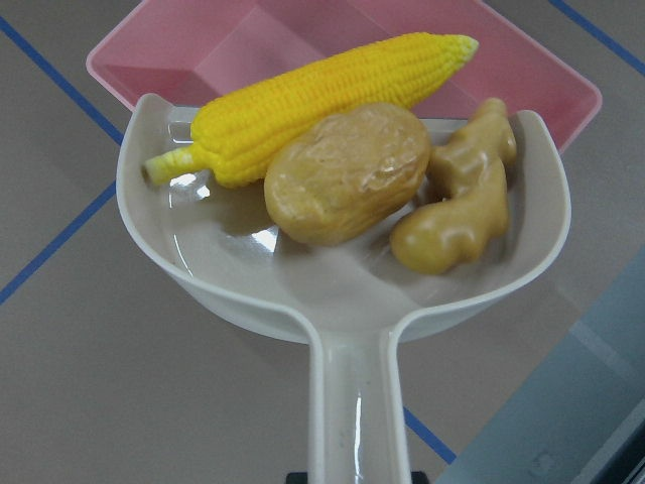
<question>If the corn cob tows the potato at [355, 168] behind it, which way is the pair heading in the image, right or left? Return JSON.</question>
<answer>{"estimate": "left"}</answer>
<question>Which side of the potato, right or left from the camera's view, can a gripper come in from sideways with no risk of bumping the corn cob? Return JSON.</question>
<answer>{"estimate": "right"}</answer>
